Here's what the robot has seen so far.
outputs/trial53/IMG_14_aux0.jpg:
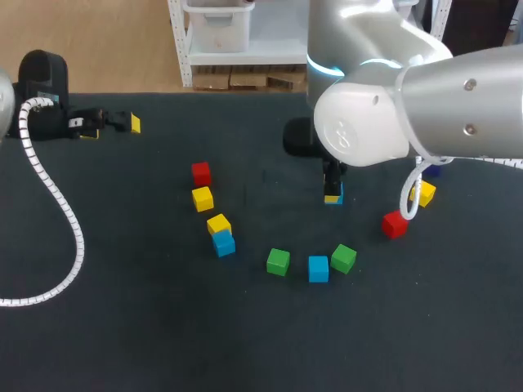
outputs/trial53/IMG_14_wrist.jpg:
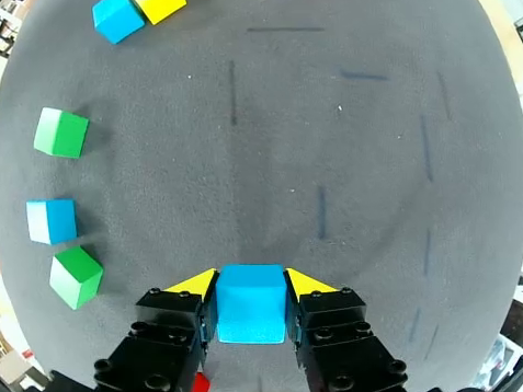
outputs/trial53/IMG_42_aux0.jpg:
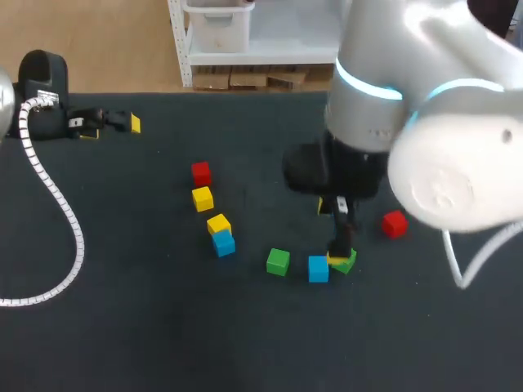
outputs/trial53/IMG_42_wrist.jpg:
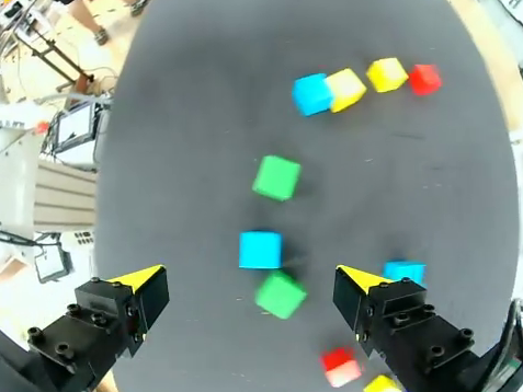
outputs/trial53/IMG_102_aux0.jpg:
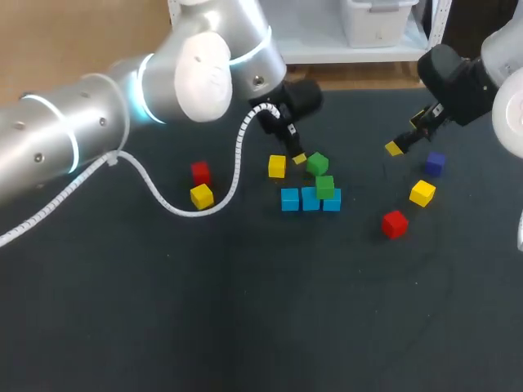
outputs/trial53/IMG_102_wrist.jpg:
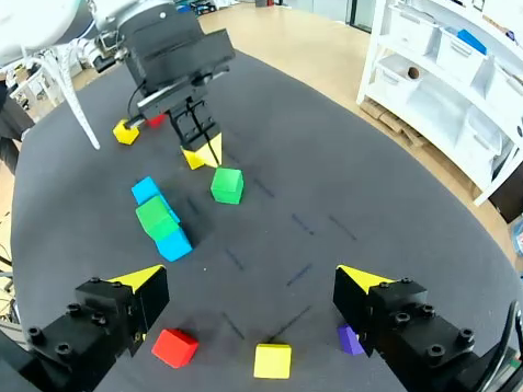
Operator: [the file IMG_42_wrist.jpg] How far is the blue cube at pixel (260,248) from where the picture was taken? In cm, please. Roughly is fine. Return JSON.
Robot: {"value_cm": 18}
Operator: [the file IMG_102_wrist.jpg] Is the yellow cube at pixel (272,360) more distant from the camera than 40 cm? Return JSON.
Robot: {"value": false}
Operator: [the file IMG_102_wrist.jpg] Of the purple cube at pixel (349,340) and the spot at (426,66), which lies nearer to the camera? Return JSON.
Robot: {"value": "purple cube at pixel (349,340)"}
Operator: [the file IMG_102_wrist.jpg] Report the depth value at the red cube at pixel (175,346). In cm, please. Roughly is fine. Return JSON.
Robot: {"value_cm": 17}
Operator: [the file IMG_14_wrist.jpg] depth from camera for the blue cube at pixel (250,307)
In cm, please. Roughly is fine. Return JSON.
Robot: {"value_cm": 9}
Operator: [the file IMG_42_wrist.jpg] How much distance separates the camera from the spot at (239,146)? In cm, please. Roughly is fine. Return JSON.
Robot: {"value_cm": 23}
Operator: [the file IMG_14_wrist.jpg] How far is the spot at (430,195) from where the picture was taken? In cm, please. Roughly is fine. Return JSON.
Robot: {"value_cm": 13}
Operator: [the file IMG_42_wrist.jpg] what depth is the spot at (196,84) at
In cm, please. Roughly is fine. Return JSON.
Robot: {"value_cm": 23}
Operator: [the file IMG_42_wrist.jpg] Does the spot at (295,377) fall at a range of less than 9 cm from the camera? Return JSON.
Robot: {"value": false}
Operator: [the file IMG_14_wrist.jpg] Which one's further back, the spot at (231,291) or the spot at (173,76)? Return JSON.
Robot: {"value": "spot at (173,76)"}
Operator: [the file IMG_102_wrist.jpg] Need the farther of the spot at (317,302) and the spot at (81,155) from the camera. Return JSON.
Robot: {"value": "spot at (81,155)"}
